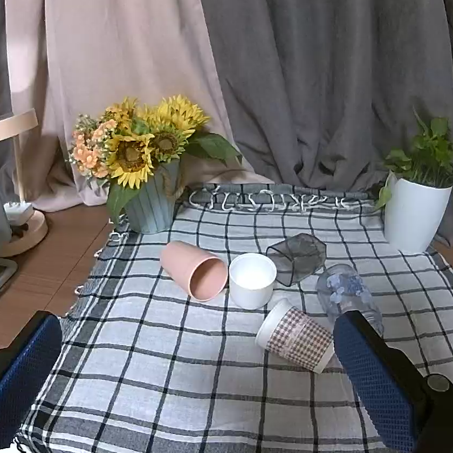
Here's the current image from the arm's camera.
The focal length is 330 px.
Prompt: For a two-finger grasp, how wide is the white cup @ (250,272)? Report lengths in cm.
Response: 6.2 cm

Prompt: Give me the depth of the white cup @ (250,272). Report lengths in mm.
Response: 459 mm

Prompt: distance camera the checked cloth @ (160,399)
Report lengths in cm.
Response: 34.6 cm

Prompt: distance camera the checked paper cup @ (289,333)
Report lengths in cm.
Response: 36.3 cm

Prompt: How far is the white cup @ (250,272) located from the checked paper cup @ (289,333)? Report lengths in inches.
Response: 4.6 in

